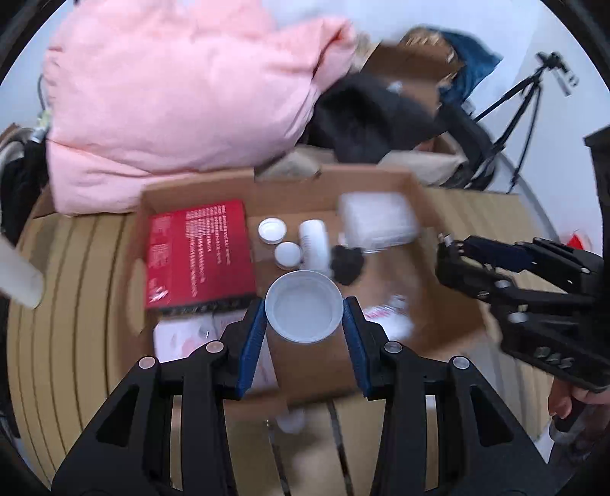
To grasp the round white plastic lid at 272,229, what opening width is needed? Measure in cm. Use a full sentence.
Side to side, the width of the round white plastic lid at 272,229 is about 2.9 cm.
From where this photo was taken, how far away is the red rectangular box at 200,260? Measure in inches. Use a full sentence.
The distance between the lens and the red rectangular box at 200,260 is 7.4 in.
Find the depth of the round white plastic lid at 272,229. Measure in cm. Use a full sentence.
The round white plastic lid at 272,229 is at a depth of 24.0 cm.
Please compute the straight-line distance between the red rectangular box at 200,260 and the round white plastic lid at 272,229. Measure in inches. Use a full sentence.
The Euclidean distance from the red rectangular box at 200,260 to the round white plastic lid at 272,229 measures 3.2 in.
